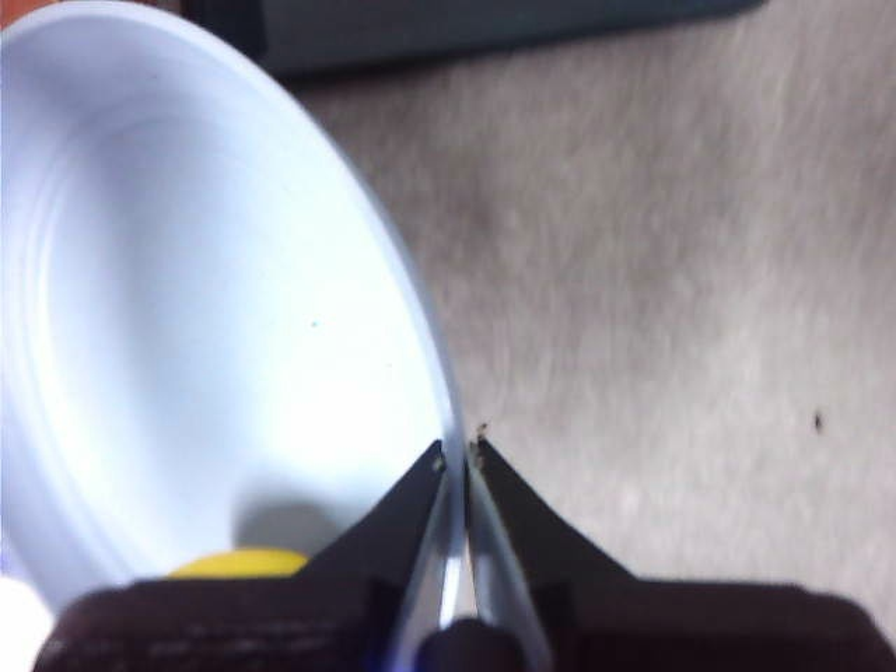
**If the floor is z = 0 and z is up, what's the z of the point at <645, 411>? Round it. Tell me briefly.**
Relative to the floor, the height of the point at <645, 411> is 0 cm.

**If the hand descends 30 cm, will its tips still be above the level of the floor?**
no

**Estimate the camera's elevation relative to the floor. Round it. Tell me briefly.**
The lens's height over the floor is 23 cm.

